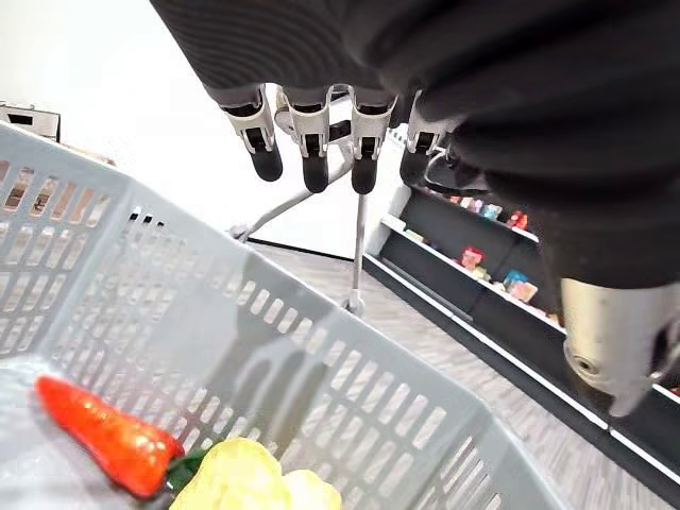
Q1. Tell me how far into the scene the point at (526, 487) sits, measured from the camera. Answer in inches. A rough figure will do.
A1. 5 in

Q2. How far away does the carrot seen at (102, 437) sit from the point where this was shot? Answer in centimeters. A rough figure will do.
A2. 22 cm

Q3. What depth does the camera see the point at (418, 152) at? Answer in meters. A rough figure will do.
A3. 0.19 m

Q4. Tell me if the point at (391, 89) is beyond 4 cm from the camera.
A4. yes

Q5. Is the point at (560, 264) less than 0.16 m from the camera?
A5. yes

